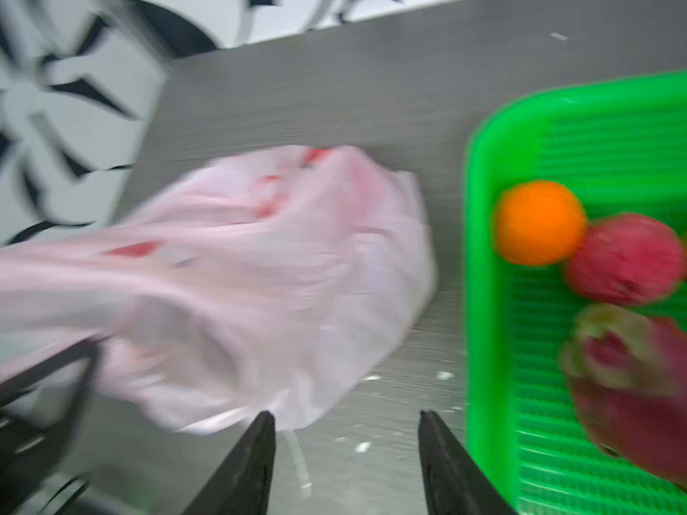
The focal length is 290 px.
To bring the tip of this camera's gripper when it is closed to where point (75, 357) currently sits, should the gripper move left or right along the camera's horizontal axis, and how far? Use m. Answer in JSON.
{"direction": "left", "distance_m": 0.186}

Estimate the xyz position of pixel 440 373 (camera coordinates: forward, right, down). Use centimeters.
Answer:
(28.5, 9.8, 10.8)

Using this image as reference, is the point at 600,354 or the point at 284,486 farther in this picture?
the point at 284,486

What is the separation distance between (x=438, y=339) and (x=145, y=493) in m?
0.388

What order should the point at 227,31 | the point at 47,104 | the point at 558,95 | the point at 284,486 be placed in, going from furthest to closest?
the point at 227,31, the point at 47,104, the point at 284,486, the point at 558,95

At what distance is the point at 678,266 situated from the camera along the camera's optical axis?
20.3 cm

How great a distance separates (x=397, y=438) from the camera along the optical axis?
0.915ft

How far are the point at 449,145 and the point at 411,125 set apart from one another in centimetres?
6.1

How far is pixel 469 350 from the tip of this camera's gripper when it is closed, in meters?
0.132

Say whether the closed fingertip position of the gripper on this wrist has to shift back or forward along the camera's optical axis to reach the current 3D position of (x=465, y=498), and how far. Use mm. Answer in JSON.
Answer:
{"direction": "back", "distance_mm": 36}

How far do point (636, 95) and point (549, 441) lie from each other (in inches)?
10.64

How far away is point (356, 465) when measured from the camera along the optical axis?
0.284 metres

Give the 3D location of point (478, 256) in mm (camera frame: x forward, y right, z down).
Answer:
(213, 102, -1)

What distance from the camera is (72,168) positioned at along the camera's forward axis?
543mm

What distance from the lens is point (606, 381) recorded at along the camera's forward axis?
18.1 centimetres

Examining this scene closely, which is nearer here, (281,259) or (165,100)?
(281,259)

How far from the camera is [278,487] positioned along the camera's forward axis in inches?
11.92

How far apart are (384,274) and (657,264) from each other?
0.200m

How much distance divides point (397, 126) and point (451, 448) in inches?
15.44

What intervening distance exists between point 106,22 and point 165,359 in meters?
0.683

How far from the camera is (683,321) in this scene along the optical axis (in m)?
0.229

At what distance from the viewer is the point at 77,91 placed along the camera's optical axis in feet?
1.782

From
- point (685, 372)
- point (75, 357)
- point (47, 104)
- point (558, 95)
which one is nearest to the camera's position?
point (685, 372)

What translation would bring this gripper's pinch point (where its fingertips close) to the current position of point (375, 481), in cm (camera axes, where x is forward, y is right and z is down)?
(17.9, 2.8, 14.9)

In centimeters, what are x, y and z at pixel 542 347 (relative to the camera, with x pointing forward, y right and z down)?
(25.8, 18.4, 7.7)

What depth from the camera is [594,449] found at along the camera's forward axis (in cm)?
22.5

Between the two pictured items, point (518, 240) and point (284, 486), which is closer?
point (518, 240)
